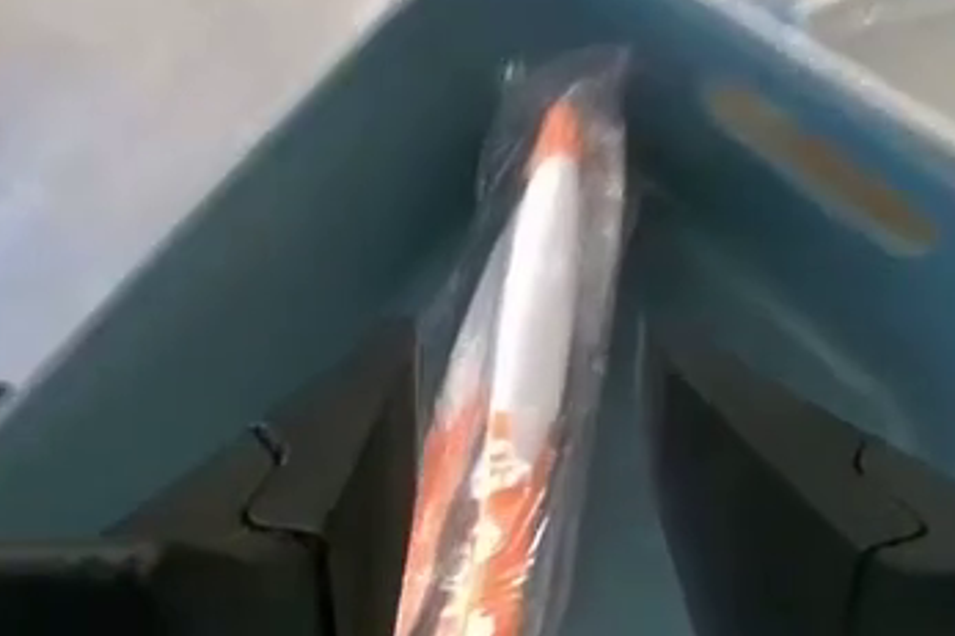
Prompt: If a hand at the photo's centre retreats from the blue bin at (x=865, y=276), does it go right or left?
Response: Left.

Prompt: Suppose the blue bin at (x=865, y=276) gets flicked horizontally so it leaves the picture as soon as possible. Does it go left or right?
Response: Right.

